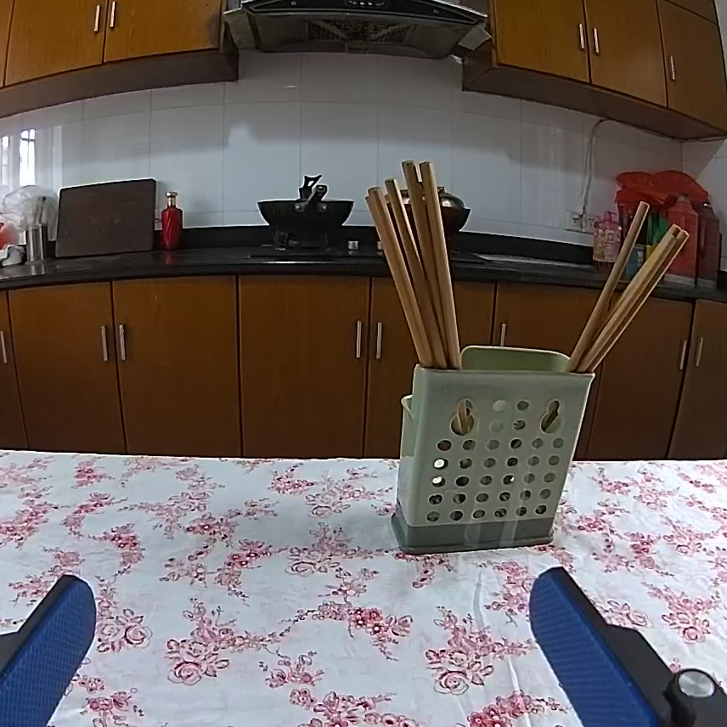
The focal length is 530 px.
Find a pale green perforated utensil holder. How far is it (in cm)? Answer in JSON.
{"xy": [492, 428], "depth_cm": 33.0}
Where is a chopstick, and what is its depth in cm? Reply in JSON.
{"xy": [676, 236], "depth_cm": 25.1}
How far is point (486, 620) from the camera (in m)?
0.292
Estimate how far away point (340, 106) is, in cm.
167.6
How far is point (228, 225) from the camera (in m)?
1.829
